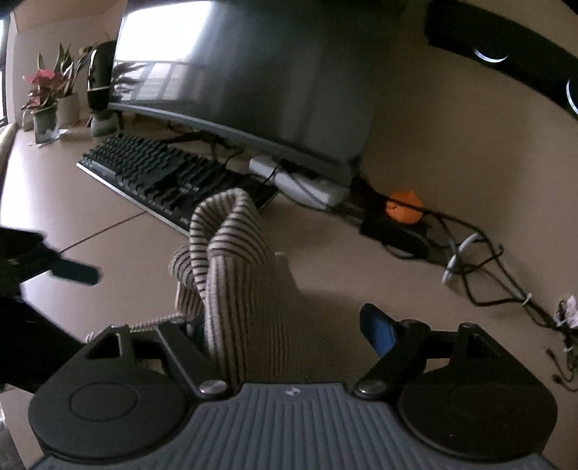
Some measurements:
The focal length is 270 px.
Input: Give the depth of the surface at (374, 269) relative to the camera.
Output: 33 centimetres.
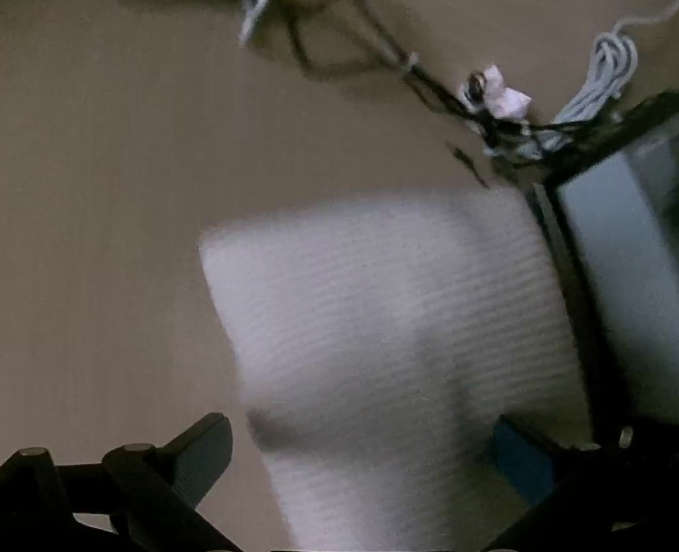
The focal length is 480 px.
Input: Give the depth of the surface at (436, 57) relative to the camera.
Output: 42 centimetres.
